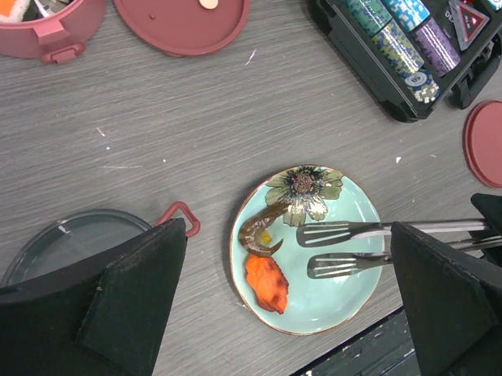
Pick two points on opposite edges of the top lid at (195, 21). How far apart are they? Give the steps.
Actual size ≈ 12.6 cm
Opposite edges: (125, 21), (245, 21)
Apparent size = 245 − 125 = 120 px
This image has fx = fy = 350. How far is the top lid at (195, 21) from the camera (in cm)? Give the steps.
Depth = focal length × actual size / apparent size = 350 × 12.6 / 120 = 36.8 cm
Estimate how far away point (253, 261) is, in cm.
38.1
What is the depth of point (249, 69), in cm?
41.6
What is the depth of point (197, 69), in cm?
39.3
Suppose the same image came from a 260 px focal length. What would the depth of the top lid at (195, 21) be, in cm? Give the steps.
Depth = focal length × actual size / apparent size = 260 × 12.6 / 120 = 27.3 cm
